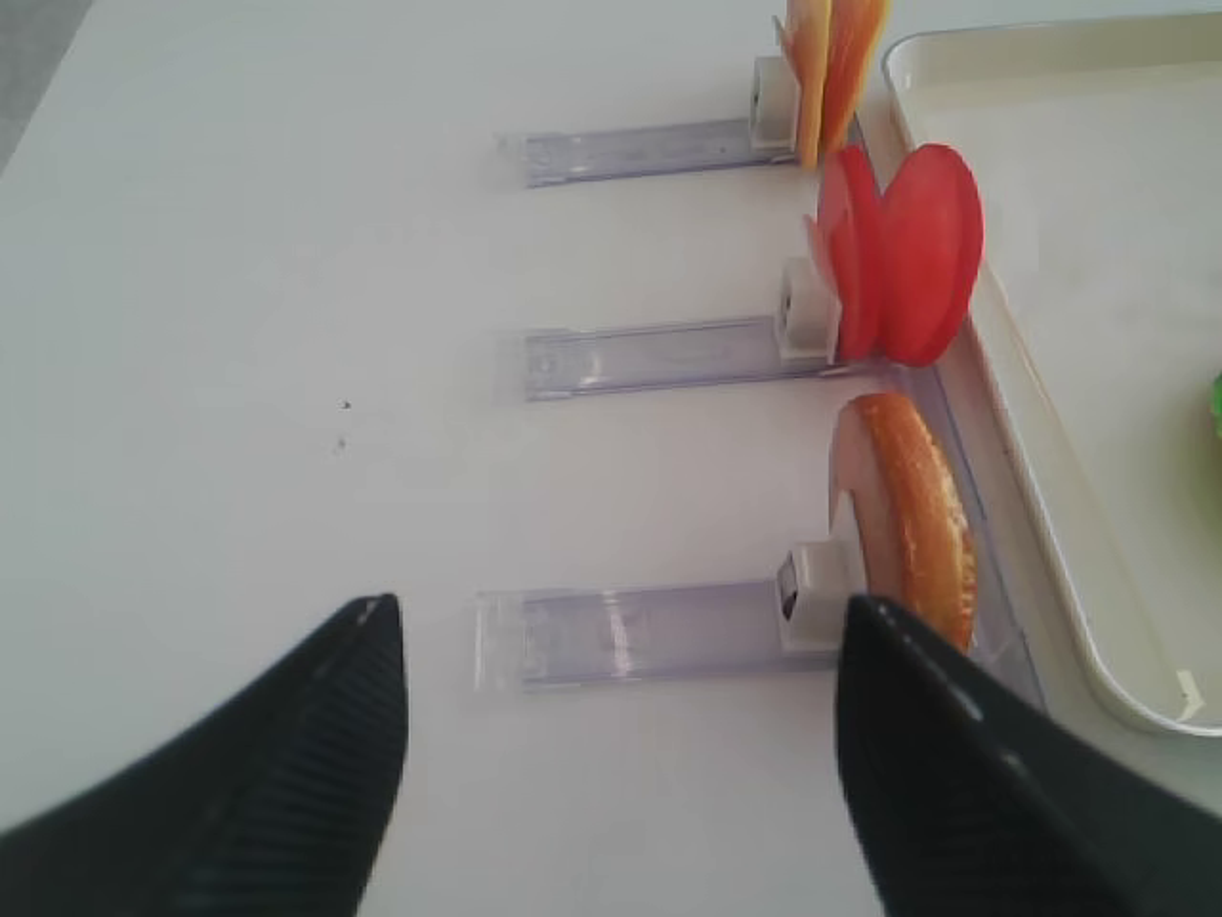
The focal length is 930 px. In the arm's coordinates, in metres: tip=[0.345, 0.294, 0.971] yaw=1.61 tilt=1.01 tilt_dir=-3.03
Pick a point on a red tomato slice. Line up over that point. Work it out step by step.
Red tomato slice: pixel (846, 237)
Where the gripper would land: (689, 901)
Error right in the picture ≈ 0.072 m
Error up in the picture ≈ 0.203 m
Picture right, in the arm's axes = (cos(yaw), sin(yaw)) = (cos(1.61), sin(1.61)) = (-0.039, 0.999)
Picture up, in the arm's axes = (-sin(yaw), cos(yaw)) = (-0.999, -0.039)
Move = error right × picture right + error up × picture up = 0.072 × (-0.039, 0.999) + 0.203 × (-0.999, -0.039) = (-0.206, 0.064) m
Goal = tip + move = (0.345, 0.294) + (-0.206, 0.064) = (0.139, 0.358) m
Distance to move = √((-0.206)² + 0.064²) = 0.216 m
Lined up already (within 0.02 m)? 0.216 ≥ 0.02, so no
